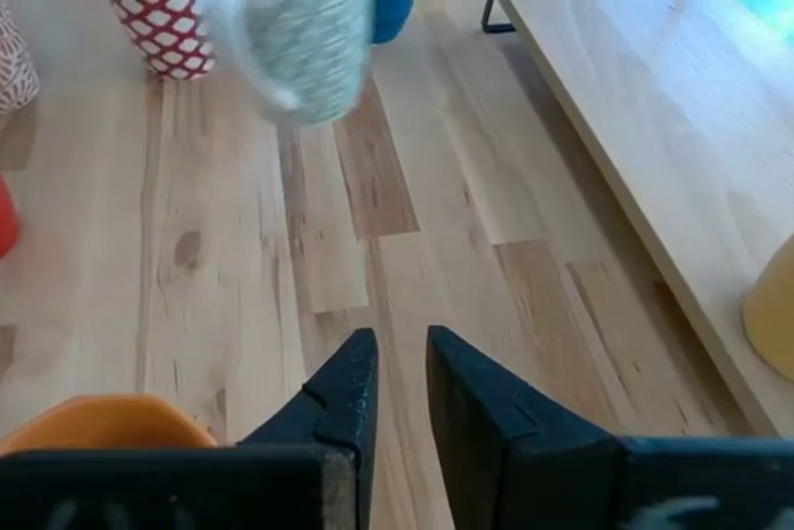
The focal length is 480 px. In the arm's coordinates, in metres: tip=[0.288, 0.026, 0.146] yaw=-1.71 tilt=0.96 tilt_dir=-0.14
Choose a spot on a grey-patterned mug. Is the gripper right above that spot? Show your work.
Grey-patterned mug: at (294, 43)
Spot straight below the gripper: (378, 479)
Error right in the picture ≈ -0.039 m
Error up in the picture ≈ 0.165 m
Picture right, in the arm's axes = (cos(yaw), sin(yaw)) = (cos(-1.71), sin(-1.71)) = (-0.139, -0.990)
Picture up, in the arm's axes = (-sin(yaw), cos(yaw)) = (0.990, -0.139)
Move = error right × picture right + error up × picture up = -0.039 × (-0.139, -0.990) + 0.165 × (0.990, -0.139) = (0.169, 0.016) m
New position = tip + move = (0.288, 0.026) + (0.169, 0.016) = (0.457, 0.042) m
Distance to move = √(0.169² + 0.016²) = 0.170 m
Lined up (within 0.02 m)? 0.170 ≥ 0.02, so no
